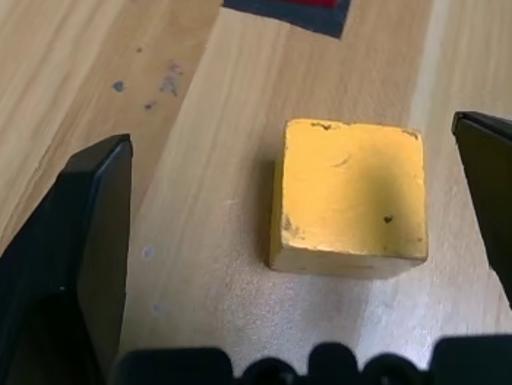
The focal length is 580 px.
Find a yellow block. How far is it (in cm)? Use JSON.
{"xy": [348, 211], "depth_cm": 15.6}
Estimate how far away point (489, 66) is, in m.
0.221
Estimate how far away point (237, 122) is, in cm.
20.9
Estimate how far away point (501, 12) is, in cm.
23.2
